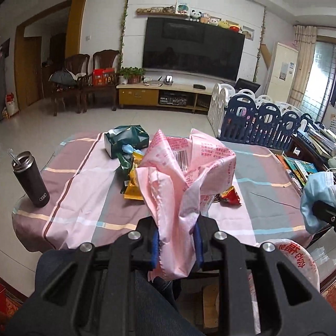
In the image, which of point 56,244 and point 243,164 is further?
point 243,164

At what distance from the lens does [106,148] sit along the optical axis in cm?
57.5

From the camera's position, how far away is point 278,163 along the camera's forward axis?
24.16 inches

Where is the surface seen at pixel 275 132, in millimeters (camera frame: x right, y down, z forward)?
(1342, -453, 1632)

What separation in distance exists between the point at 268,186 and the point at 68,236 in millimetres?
645

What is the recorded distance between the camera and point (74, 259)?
0.056 metres

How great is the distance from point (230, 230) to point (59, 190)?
505 millimetres

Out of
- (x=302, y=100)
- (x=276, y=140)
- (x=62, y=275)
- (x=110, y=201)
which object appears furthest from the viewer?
(x=302, y=100)

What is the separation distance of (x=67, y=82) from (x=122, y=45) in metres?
1.121

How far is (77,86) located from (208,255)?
111.63 inches

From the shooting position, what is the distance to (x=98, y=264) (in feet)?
0.207

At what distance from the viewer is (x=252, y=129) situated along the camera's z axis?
165.8 cm

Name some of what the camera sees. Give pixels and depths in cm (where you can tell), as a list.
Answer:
- crumpled pink plastic bag (188, 165): 12.8 cm
- red wrapper (230, 196): 42.0 cm
- dark flask (31, 178)
- green tissue pack (126, 139): 54.9 cm

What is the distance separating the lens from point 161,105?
2337 millimetres

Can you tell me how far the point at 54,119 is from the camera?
2036 mm

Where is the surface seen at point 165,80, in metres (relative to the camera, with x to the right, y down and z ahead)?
(-0.050, -1.407, 2.297)

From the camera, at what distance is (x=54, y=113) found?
213.5 cm

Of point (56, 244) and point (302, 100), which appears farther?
point (302, 100)
